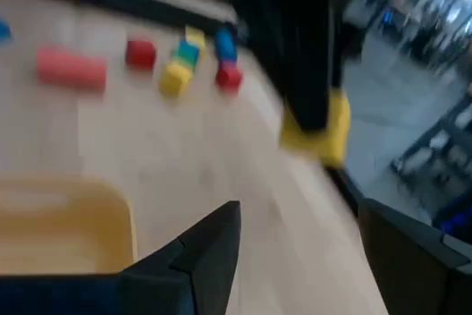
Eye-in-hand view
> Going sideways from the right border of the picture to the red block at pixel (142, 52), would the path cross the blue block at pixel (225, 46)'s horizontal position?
yes
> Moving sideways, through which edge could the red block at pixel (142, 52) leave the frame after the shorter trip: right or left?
left
